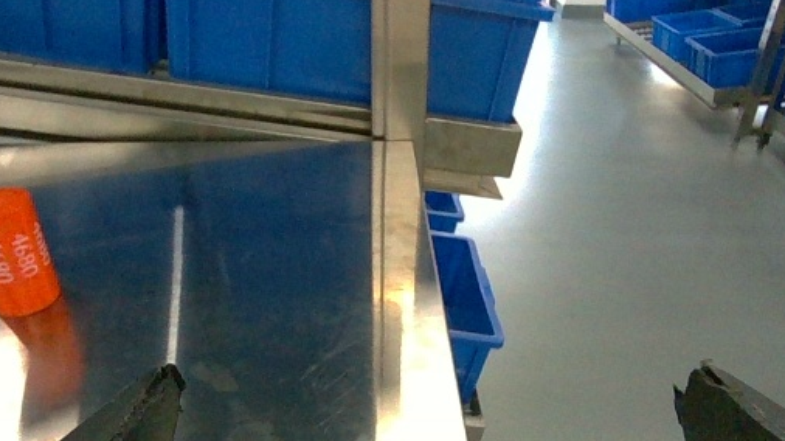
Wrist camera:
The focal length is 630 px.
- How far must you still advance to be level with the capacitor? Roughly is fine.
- 29 centimeters.
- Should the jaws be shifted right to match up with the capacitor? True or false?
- False.
